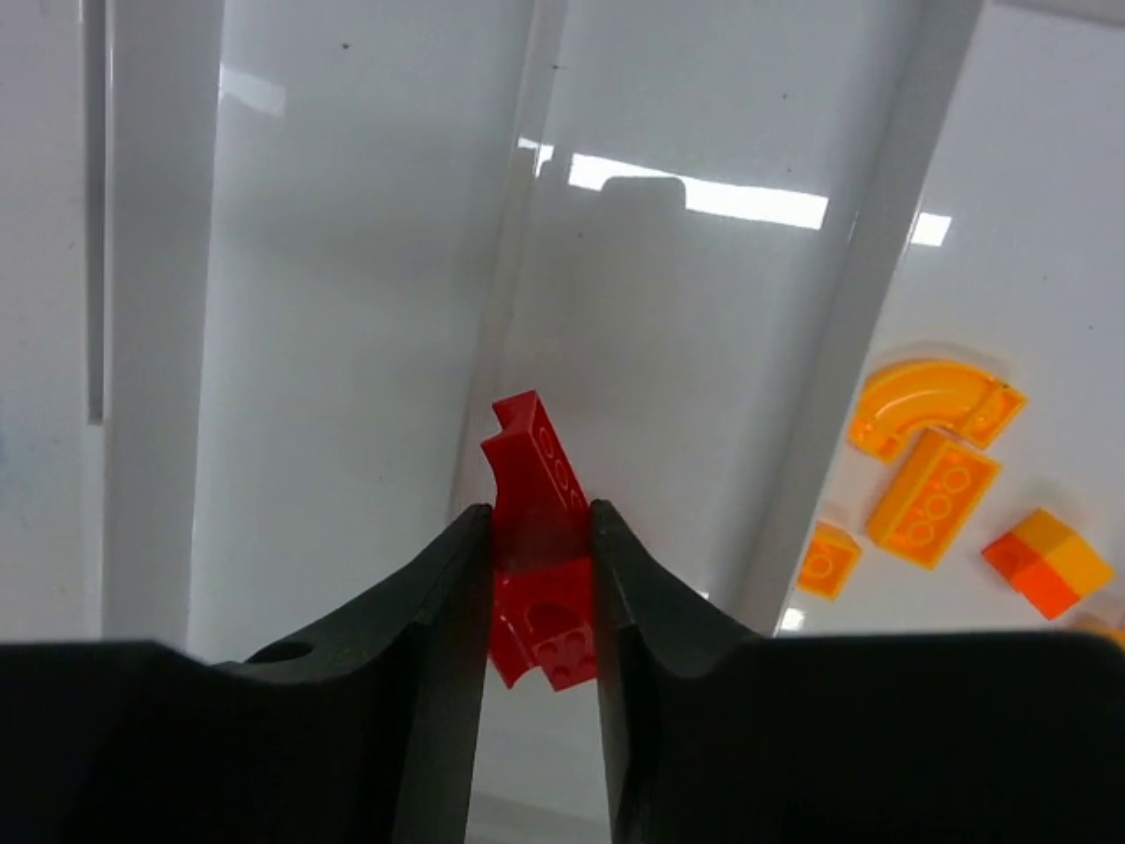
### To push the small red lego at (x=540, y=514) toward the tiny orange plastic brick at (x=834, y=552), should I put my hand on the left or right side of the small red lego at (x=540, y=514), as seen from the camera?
left

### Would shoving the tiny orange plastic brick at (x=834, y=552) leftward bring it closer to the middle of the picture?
yes

